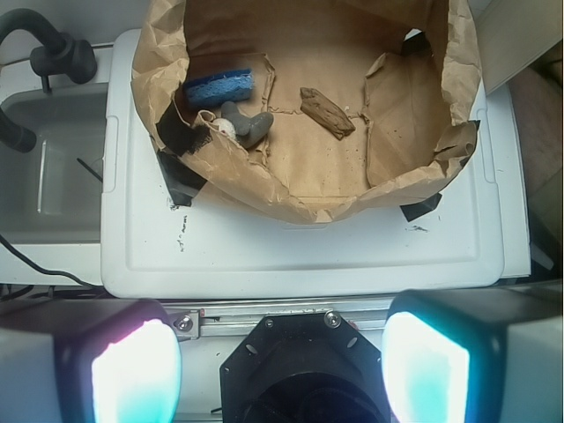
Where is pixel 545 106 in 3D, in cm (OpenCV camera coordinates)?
(33.0, -13.1, 30.7)

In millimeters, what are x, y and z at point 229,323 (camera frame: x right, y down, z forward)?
(-36, 102, 274)

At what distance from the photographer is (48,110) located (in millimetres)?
335

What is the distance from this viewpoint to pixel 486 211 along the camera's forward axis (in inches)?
11.04

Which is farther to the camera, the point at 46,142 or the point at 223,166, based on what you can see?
the point at 46,142

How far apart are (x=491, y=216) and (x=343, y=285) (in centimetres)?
16.8

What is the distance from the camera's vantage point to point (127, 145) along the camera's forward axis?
0.299 metres

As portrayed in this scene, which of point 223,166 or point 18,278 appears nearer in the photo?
point 223,166

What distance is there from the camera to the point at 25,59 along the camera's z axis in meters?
0.349

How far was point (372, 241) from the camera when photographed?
27.9 centimetres

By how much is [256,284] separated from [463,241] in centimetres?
20.7

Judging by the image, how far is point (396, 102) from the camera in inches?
11.06

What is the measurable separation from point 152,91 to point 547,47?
0.334 metres

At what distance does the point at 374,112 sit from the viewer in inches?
11.11

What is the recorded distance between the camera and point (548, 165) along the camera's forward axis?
30.0 centimetres

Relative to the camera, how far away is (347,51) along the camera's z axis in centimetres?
28.8

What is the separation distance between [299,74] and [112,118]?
203 millimetres

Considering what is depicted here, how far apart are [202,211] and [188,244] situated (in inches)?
1.40

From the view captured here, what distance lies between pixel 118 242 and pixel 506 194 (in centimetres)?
40.0

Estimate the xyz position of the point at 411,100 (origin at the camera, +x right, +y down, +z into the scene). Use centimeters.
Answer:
(14.2, -11.5, 28.0)

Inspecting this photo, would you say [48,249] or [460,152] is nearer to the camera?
[460,152]
